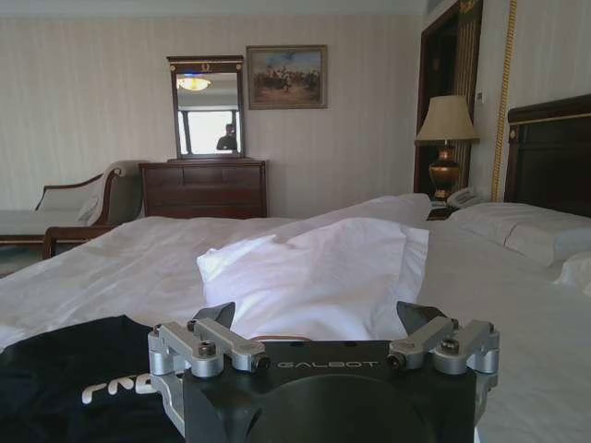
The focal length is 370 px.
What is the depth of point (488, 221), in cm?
163.8
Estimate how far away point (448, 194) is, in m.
2.568
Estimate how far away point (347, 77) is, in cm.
360.7
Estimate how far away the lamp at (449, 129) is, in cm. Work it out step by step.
Actual size ≈ 57.8 cm
Opposite edges: (431, 178), (462, 95)
Size in pixels = √((462 − 431)² + (178 − 95)²) = 89 px
Distance = focal length × actual size ÷ size in pixels = 370 × 57.8 ÷ 89 = 240.3 cm
